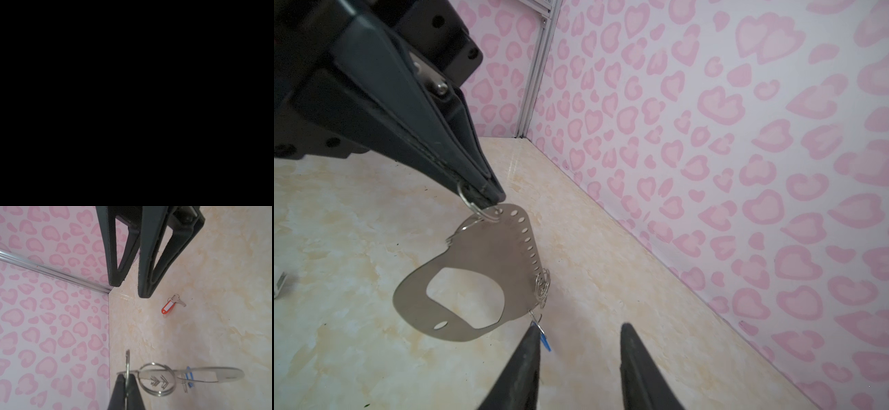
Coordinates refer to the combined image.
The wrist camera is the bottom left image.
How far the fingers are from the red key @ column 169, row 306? 359 mm
